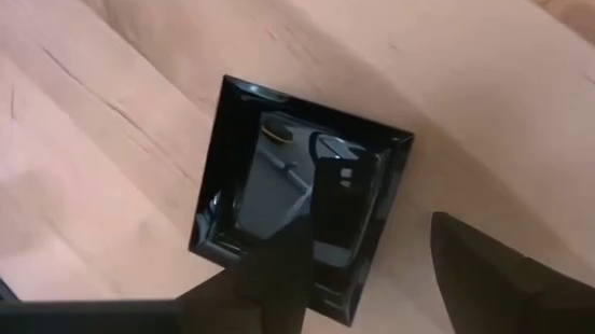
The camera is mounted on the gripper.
The remaining forward travel before the fingers are even with the glossy black square dish at pixel (x=305, y=162) is 9 mm.
The glossy black square dish at pixel (x=305, y=162) lies to the gripper's left.
To be aimed dead at the glossy black square dish at pixel (x=305, y=162), I should move in my camera view up.
